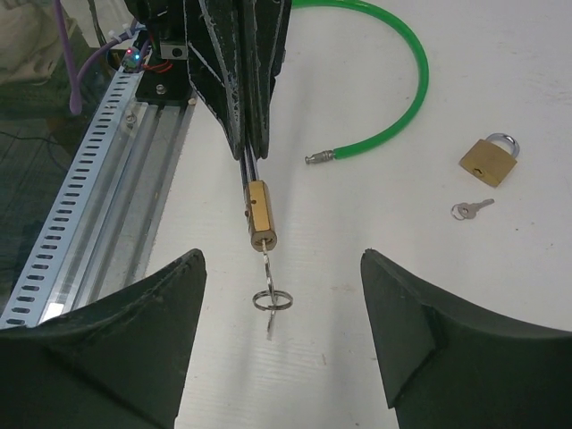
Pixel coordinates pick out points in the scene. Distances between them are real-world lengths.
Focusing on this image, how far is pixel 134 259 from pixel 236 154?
0.232m

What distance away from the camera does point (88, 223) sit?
0.375 m

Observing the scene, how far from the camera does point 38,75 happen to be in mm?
719

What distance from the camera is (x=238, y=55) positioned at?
17.0cm

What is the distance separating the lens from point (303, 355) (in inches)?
12.23

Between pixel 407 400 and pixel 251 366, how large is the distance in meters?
0.233

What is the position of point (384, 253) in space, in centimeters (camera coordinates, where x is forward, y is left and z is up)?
(35.3, -9.9, -3.7)

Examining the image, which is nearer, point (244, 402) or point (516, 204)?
point (244, 402)

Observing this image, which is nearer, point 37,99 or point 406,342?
point 406,342

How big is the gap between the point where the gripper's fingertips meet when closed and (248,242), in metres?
0.215

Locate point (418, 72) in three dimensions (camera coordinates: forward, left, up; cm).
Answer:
(46.9, -17.8, 19.6)

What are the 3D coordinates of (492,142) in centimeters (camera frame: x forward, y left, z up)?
(41.4, -24.6, 8.9)

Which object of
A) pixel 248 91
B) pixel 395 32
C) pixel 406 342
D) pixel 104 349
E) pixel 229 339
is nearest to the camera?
pixel 104 349

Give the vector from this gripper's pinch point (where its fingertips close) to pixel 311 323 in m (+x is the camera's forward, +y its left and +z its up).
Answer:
(0.173, -0.024, -0.082)

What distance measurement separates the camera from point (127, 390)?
0.257 feet

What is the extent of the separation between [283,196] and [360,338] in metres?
0.166

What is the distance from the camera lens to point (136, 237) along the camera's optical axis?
0.367m

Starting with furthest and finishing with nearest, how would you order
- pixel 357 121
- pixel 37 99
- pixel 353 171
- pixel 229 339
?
pixel 37 99
pixel 357 121
pixel 353 171
pixel 229 339

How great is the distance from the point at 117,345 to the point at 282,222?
0.980 ft

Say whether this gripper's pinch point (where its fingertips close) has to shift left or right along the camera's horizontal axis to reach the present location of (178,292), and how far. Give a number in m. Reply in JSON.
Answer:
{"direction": "left", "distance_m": 0.034}

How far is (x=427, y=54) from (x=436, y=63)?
0.022 metres

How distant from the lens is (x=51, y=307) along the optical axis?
1.096ft

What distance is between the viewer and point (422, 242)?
0.358 meters

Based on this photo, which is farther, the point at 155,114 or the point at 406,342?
the point at 155,114

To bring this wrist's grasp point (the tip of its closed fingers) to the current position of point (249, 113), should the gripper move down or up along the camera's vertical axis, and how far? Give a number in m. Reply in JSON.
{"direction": "up", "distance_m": 0.070}

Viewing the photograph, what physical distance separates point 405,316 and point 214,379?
0.830 feet

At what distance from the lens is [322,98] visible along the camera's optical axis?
17.69 inches
